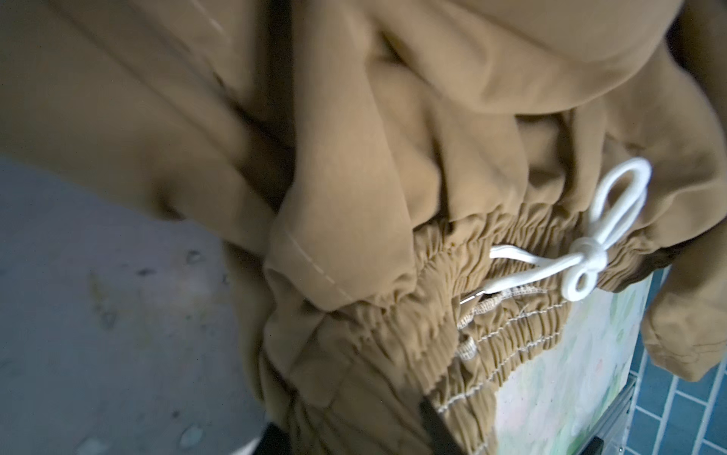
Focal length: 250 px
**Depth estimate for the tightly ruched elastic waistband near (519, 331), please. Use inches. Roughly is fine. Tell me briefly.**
Its depth is about 6 in.

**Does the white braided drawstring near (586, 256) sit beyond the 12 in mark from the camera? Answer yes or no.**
No

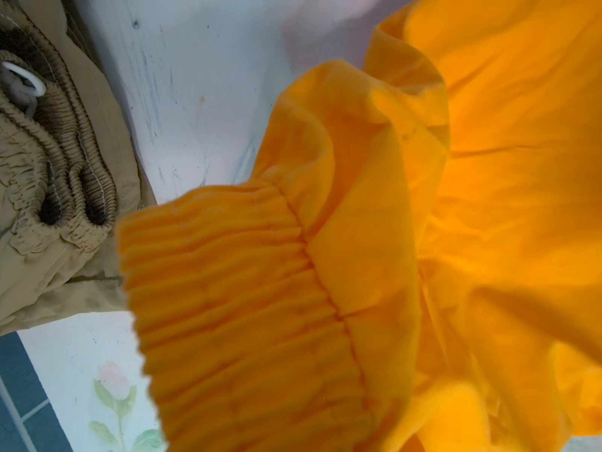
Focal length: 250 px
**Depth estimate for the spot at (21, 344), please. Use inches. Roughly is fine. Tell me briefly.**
Its depth is about 11 in.

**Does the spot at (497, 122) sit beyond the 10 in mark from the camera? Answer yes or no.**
No

